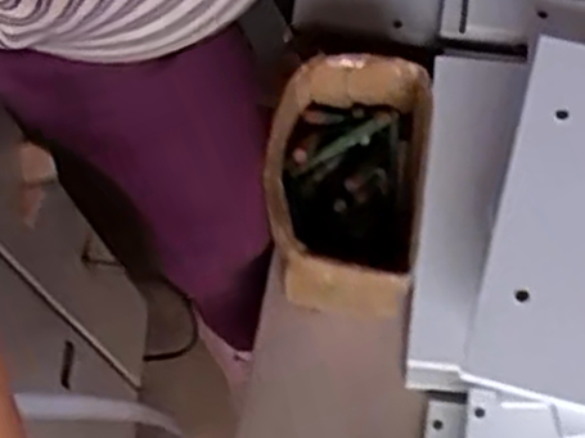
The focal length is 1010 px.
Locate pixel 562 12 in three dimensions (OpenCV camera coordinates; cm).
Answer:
(24.7, -19.0, 90.4)

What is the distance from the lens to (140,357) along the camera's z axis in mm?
1256

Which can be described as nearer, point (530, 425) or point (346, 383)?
point (530, 425)

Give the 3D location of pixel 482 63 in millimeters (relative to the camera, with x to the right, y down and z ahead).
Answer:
(174, -142, 907)

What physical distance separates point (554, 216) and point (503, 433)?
0.597ft

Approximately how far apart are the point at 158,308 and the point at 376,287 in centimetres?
54.4

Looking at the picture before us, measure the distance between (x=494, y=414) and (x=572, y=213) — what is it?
0.578 feet

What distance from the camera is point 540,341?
74.4 cm

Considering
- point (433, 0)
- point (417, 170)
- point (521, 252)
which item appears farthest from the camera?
point (433, 0)

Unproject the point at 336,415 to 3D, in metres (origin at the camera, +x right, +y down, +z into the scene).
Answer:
(0.039, 0.174, 0.895)

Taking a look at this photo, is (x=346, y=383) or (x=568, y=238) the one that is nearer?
(x=568, y=238)

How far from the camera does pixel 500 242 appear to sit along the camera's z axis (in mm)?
774

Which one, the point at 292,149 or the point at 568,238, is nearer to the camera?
the point at 568,238

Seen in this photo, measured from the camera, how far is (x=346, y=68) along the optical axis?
87.3cm

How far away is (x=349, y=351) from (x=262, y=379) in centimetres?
8.3

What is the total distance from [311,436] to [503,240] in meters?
0.257

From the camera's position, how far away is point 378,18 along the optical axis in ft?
3.165

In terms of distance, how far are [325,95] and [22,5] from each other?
62.1cm

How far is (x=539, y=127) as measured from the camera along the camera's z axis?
2.646ft

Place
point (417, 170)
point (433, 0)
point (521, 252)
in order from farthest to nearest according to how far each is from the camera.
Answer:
point (433, 0)
point (417, 170)
point (521, 252)

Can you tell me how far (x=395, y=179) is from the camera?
2.948 feet

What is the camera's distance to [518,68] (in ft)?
2.942

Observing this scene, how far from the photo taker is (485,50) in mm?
918
